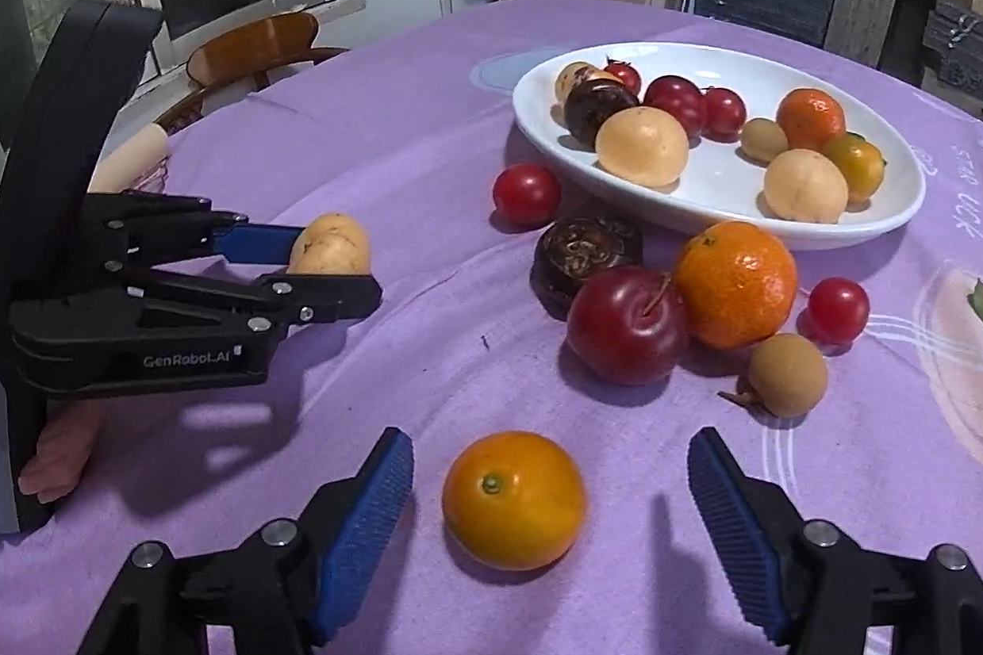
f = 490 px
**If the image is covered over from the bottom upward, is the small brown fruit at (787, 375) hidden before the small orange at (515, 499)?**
no

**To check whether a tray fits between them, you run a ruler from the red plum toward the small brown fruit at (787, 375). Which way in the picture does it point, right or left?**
right

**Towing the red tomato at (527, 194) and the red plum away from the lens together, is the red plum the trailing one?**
yes

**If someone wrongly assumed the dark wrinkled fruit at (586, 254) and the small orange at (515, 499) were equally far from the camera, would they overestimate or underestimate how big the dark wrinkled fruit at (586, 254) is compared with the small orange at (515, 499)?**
underestimate

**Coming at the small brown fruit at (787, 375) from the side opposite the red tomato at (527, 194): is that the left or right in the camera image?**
right

